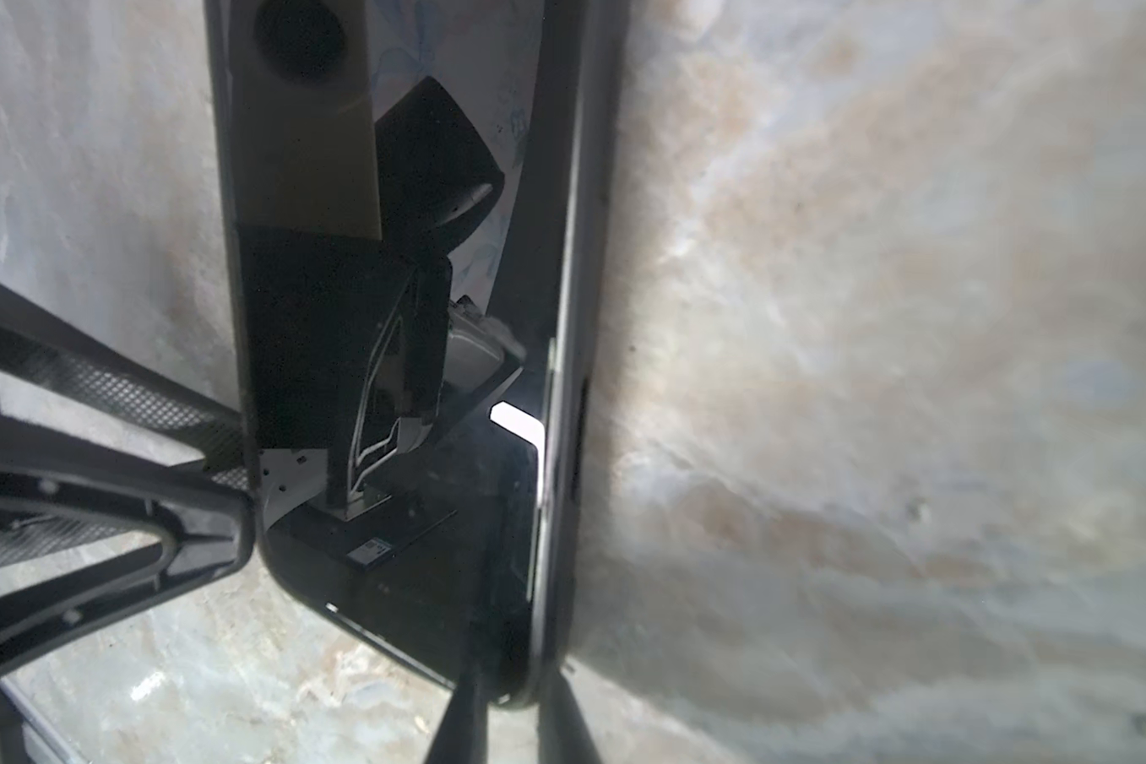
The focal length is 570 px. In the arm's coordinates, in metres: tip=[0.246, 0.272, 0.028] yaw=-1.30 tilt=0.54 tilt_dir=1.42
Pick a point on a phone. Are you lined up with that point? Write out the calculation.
Phone: pixel (421, 432)
Spot straight below the gripper: (519, 685)
Gap right in the image: about -0.022 m
Gap up in the image: about 0.038 m
Image right, in the arm's axes = (cos(yaw), sin(yaw)) = (cos(-1.30), sin(-1.30)) = (0.267, -0.964)
Image up, in the arm's axes = (-sin(yaw), cos(yaw)) = (0.964, 0.267)
Move = gap right * image right + gap up * image up = -0.022 * (0.267, -0.964) + 0.038 * (0.964, 0.267) = (0.031, 0.031) m
Target = tip + move = (0.246, 0.272) + (0.031, 0.031) = (0.277, 0.303) m
Length of the move = sqrt(0.031^2 + 0.031^2) = 0.044 m
Lined up (within 0.02 m)? 0.044 >= 0.02, so no
